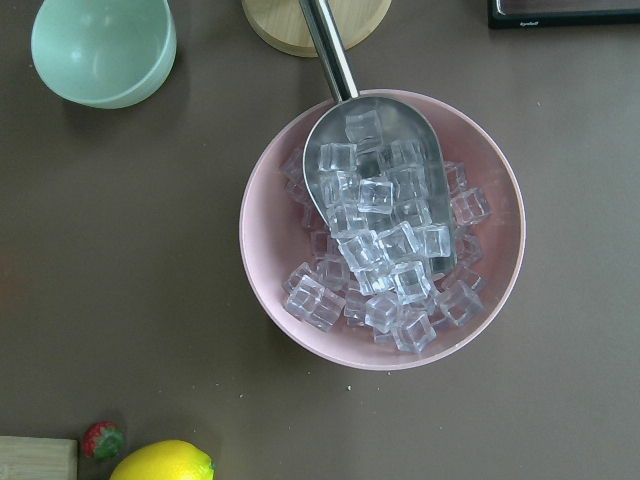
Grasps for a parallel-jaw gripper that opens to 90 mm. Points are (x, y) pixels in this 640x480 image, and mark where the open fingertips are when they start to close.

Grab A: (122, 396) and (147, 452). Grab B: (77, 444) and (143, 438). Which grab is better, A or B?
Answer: B

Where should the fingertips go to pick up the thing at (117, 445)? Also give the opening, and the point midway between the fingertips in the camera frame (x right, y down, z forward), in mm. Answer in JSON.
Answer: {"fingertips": [[98, 409], [122, 465]], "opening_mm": 55, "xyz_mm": [-193, 182, 421]}

